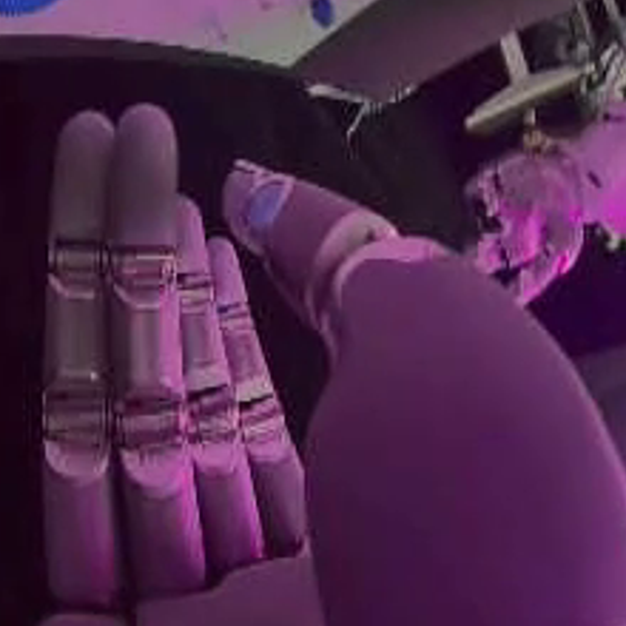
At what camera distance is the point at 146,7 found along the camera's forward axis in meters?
0.220

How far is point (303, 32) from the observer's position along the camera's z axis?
14.20 inches

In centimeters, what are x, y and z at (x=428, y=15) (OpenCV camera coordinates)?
(14.5, -30.9, 42.7)

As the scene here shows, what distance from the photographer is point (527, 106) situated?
1.452 metres

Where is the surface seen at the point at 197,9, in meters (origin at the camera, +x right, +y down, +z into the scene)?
(-0.089, -0.184, 0.252)

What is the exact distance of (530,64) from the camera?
4.644 feet

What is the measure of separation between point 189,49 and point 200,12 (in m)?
0.042

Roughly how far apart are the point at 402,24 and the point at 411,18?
0.014 meters

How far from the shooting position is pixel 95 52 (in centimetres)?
23.1

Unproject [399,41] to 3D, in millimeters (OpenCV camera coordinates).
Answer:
(118, -305, 479)

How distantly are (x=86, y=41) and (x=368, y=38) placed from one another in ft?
1.103

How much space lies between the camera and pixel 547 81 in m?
1.326

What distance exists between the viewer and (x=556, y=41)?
1301mm

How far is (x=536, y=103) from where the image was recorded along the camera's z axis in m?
1.436

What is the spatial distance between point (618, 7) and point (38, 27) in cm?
152.1

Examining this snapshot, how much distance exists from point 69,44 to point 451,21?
0.480 m

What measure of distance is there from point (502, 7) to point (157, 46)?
484mm

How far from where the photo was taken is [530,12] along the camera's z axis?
19.96 inches
